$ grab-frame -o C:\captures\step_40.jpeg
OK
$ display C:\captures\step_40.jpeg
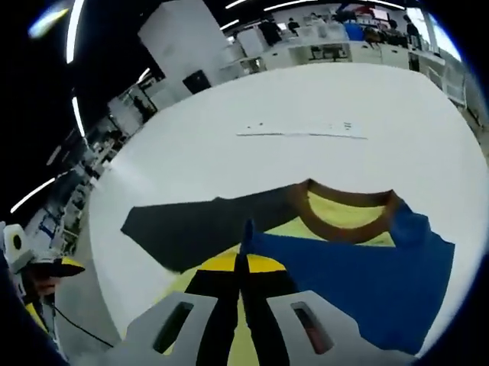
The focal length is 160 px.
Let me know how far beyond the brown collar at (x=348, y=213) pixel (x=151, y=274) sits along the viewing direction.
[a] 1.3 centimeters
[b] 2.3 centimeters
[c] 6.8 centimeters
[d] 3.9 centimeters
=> c
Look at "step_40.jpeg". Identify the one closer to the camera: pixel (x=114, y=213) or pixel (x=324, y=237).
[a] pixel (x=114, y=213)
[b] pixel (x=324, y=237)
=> b
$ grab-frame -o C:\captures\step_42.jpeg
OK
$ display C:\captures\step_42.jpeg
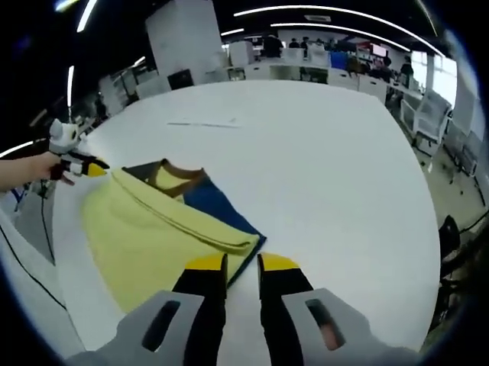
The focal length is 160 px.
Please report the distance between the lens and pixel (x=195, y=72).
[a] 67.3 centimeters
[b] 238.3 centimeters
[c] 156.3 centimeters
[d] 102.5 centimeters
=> b
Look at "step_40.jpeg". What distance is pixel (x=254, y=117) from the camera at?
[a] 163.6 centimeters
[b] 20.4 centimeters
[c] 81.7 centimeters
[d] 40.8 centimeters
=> d
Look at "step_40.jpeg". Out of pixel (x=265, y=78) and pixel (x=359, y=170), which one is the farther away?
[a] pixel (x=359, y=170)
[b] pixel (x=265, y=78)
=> b
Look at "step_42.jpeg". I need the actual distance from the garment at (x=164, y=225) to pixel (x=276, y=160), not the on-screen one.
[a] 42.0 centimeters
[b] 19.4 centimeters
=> b
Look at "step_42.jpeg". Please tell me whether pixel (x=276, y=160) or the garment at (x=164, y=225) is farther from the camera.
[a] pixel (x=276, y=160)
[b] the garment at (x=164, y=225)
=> a
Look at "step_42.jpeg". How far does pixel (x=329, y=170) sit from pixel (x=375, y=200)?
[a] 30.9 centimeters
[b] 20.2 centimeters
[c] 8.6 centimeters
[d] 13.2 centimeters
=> c
